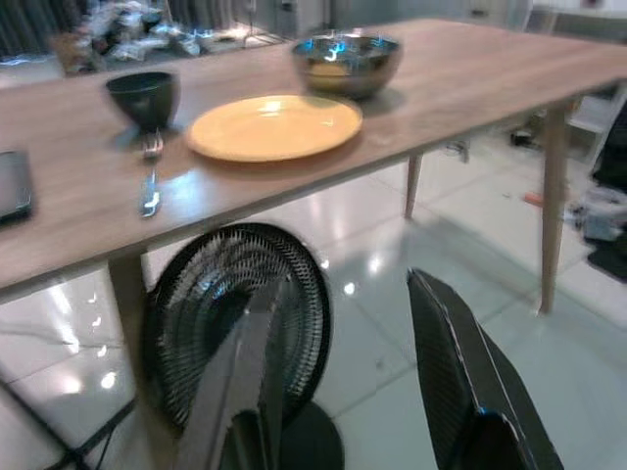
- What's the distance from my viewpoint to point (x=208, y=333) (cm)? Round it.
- 49 cm
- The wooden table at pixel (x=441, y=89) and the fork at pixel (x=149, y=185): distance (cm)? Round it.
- 43 cm
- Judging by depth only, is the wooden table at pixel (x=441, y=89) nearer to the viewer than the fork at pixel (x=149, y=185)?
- No
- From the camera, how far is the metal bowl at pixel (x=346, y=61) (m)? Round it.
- 0.51 m
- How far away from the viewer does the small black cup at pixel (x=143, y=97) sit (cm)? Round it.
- 46 cm
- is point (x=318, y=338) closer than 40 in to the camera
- Yes
